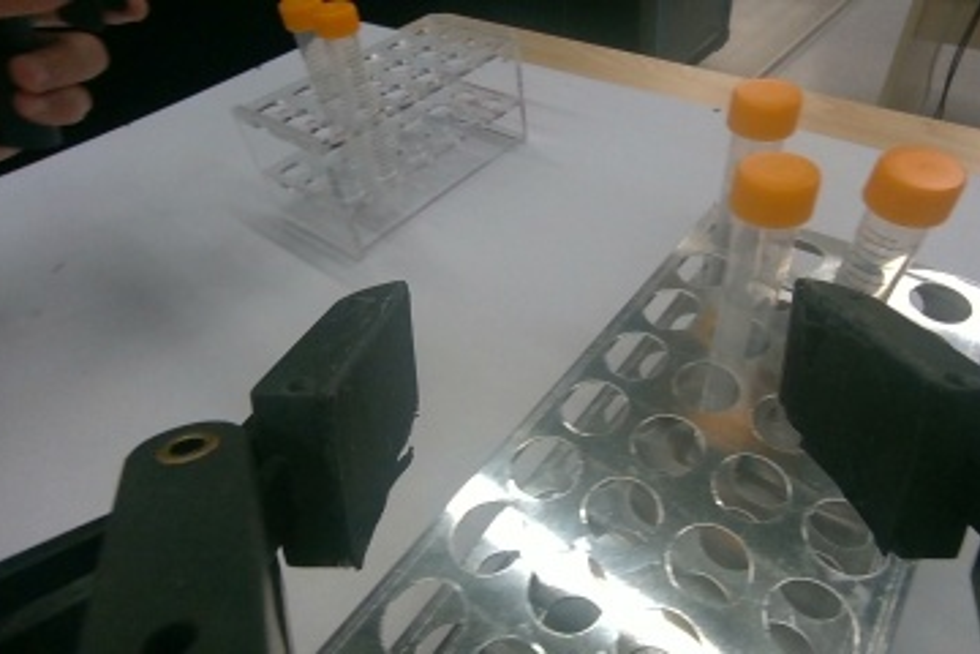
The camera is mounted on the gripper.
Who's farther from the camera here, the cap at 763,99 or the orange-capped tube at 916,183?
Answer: cap
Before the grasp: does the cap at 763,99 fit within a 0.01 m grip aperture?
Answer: Nope.
